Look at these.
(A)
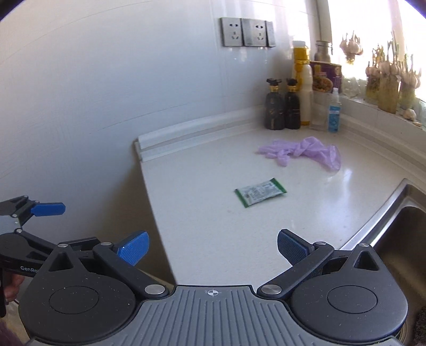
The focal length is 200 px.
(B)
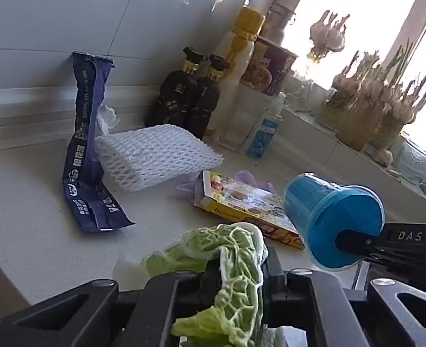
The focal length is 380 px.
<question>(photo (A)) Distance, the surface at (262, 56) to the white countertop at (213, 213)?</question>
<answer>486 millimeters</answer>
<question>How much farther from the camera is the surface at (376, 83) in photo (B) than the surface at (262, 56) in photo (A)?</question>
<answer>196 millimeters</answer>
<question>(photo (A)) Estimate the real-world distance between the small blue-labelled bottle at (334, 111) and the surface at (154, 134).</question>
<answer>503 millimeters</answer>
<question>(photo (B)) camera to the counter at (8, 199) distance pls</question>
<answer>308 millimeters</answer>
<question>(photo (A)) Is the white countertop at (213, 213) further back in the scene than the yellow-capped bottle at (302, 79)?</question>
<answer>no</answer>
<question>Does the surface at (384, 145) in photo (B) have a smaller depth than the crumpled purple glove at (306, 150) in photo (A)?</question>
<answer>no</answer>
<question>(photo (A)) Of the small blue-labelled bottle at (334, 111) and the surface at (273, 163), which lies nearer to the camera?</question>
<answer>the surface at (273, 163)</answer>
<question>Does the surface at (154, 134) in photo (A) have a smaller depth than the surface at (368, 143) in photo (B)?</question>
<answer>yes</answer>
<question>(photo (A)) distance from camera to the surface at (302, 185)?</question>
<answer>330 millimeters</answer>
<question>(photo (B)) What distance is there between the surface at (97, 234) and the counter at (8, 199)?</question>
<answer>92 millimeters</answer>
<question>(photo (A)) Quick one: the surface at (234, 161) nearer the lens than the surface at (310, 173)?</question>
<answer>no</answer>
